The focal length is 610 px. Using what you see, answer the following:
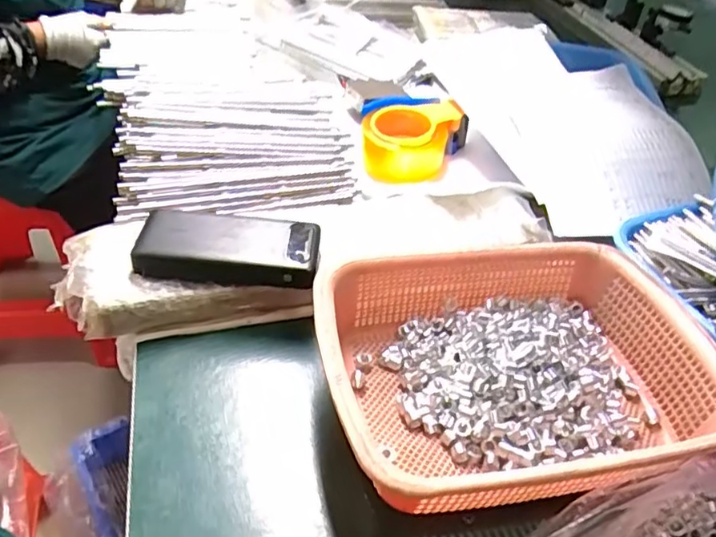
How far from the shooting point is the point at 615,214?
67.8 cm

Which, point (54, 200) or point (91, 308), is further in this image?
point (54, 200)

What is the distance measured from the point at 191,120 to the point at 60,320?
2.560 ft

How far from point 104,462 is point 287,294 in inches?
31.01

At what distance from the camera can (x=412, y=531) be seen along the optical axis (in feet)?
1.334

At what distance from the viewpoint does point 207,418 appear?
1.495 feet

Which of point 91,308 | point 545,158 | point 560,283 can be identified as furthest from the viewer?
point 545,158

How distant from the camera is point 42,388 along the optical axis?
1362 millimetres

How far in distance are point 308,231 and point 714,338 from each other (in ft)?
1.111

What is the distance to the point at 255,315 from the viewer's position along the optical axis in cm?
53.3

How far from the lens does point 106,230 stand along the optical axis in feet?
1.770

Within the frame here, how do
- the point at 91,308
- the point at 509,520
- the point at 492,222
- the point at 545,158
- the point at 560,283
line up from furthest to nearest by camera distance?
the point at 545,158
the point at 492,222
the point at 560,283
the point at 91,308
the point at 509,520

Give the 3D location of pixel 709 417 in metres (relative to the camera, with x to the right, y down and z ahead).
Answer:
(0.256, 0.109, 0.442)

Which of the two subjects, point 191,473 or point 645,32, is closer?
point 191,473

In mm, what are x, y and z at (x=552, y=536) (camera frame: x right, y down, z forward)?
(126, 174, 395)

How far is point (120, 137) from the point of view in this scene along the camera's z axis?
2.094 feet

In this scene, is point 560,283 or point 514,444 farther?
point 560,283

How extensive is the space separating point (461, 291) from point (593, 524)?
0.212 metres

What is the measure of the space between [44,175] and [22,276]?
0.583 metres

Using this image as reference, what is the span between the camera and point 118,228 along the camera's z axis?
0.541 metres

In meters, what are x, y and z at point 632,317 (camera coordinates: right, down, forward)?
(0.239, 0.043, 0.527)

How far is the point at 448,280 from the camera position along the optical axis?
0.528m

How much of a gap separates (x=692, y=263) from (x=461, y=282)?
20.6 centimetres
